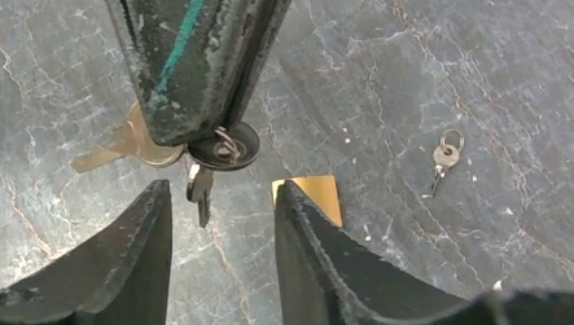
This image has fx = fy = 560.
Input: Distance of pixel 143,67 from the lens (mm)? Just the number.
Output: 97
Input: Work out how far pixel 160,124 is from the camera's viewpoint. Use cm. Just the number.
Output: 9.8
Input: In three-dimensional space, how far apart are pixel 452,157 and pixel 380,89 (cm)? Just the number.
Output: 6.1
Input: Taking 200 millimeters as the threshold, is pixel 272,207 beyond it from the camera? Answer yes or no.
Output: Yes
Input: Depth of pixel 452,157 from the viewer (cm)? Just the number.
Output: 34.8
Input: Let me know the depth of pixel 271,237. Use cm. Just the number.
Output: 32.7
